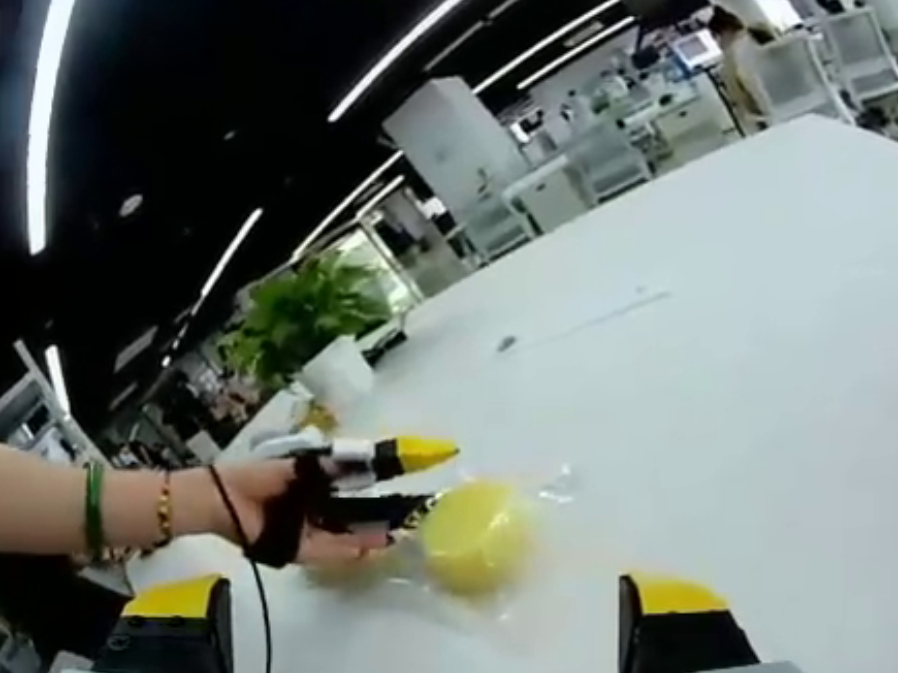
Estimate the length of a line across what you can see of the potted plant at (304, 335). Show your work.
Physical size: about 27.1 cm
Edge pixels: (292, 379), (328, 258)
Size in the image = sqrt((328 - 292)^2 + (379 - 258)^2) = 126 px
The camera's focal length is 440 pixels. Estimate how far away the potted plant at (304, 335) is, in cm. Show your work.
Distance = focal length * physical size / size in the image = 440 * 27.1 / 126 = 94.6 cm
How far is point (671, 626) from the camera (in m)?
0.076
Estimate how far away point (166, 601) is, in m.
0.085
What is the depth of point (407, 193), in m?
5.387
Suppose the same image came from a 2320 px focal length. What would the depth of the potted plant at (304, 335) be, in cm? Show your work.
Distance = focal length * physical size / size in the image = 2320 * 27.1 / 126 = 499.0 cm
